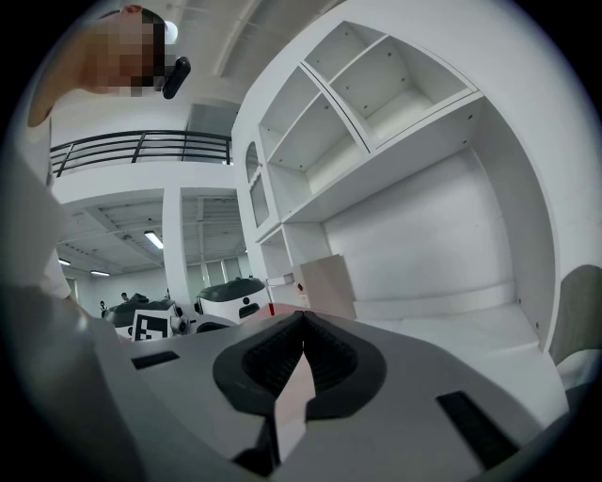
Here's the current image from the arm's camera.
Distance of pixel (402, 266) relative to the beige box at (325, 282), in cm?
approx. 29.9 centimetres
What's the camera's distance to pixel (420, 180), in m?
approx. 0.375 metres
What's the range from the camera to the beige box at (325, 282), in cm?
approx. 55.0 centimetres
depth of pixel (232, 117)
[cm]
approx. 257.6 centimetres
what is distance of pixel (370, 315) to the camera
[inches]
approx. 21.6 inches
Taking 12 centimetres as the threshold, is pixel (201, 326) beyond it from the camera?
yes
